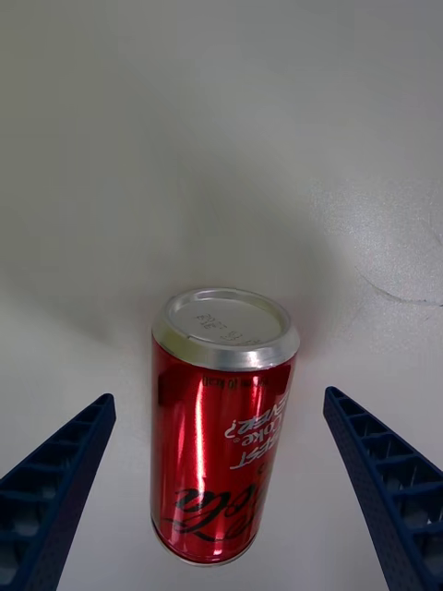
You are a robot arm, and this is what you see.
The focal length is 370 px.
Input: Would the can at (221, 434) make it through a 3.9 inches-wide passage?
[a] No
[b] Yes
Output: b
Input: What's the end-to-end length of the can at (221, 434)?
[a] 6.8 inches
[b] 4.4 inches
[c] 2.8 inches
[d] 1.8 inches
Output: b
